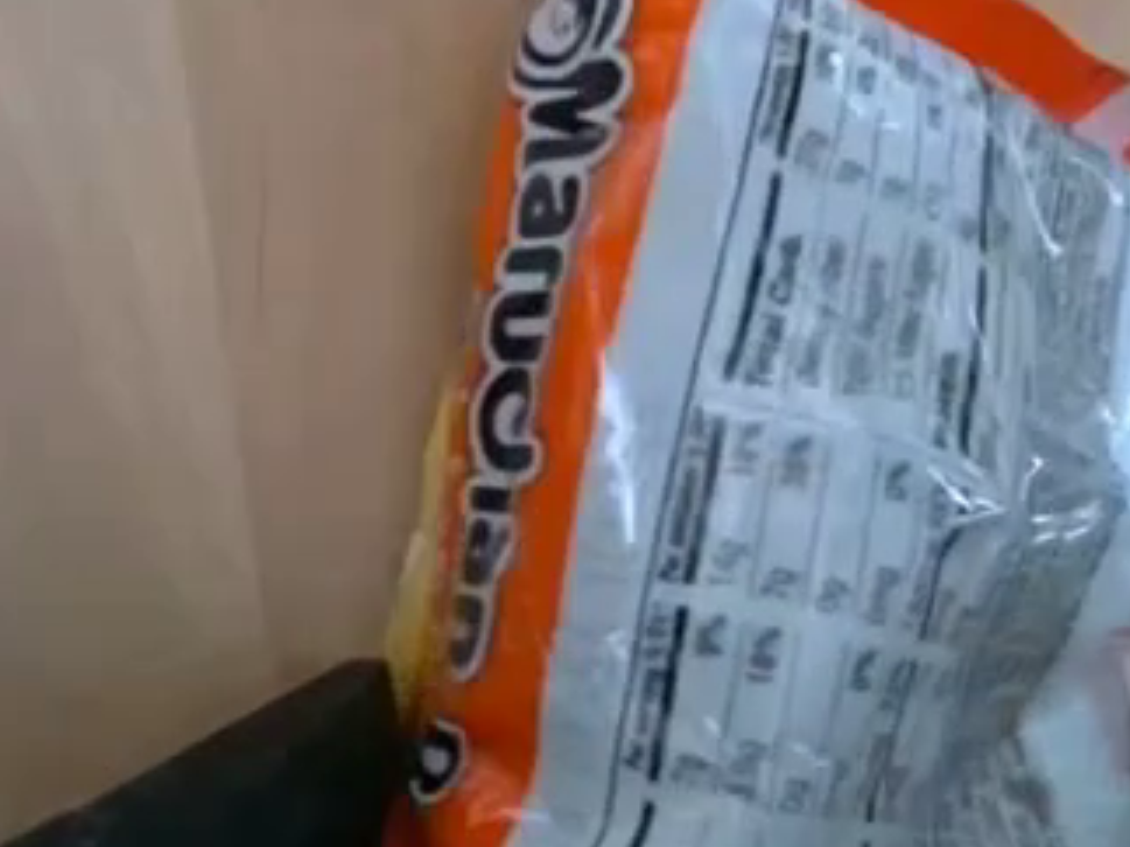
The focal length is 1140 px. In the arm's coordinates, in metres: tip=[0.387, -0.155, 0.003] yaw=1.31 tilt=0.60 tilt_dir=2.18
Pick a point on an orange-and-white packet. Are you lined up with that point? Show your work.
Orange-and-white packet: pixel (890, 656)
Spot straight below the gripper: (766, 714)
Offset right in the image: about 0.001 m
Offset up in the image: about 0.007 m
Image right, in the arm's axes = (cos(yaw), sin(yaw)) = (cos(1.31), sin(1.31)) = (0.258, 0.966)
Image up, in the arm's axes = (-sin(yaw), cos(yaw)) = (-0.966, 0.258)
Move = offset right * image right + offset up * image up = 0.001 * (0.258, 0.966) + 0.007 * (-0.966, 0.258) = (-0.007, 0.003) m
New position = tip + move = (0.387, -0.155) + (-0.007, 0.003) = (0.380, -0.152) m
Distance to move = sqrt((-0.007)^2 + 0.003^2) = 0.008 m
Lined up (within 0.02 m)? 0.008 < 0.02, so yes
